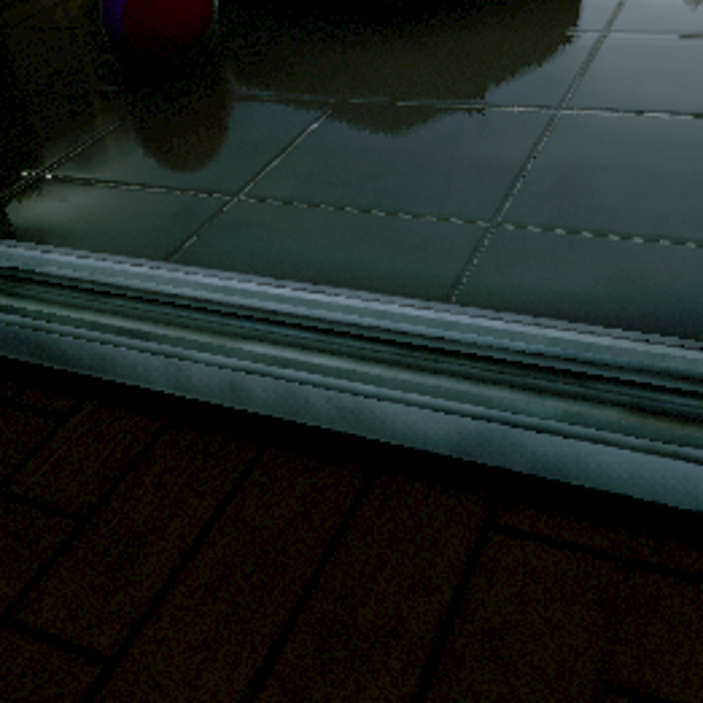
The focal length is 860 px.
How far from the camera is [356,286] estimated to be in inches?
52.6

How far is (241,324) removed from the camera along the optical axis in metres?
1.17

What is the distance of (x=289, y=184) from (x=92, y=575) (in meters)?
0.94

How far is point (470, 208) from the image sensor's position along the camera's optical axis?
1504 mm

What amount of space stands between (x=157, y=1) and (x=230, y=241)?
914 millimetres

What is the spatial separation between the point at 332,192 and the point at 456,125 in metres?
0.37

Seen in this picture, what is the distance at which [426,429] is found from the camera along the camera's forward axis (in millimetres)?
1011

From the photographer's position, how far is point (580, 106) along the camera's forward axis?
181cm

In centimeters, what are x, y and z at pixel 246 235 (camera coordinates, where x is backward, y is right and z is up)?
(-151, -19, 21)

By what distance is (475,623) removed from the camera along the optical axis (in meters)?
0.84

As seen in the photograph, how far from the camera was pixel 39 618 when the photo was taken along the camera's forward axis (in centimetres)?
88

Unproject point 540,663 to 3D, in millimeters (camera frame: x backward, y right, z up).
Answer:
(-800, 166, -279)

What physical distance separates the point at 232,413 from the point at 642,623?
1.78ft

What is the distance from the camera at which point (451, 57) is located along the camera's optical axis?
2.15 meters

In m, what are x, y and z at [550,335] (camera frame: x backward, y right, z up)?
(-1.02, 0.23, 0.02)

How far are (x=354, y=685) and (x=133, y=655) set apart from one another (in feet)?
0.72

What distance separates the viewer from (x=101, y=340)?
1168 millimetres

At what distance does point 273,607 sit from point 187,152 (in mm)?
1221
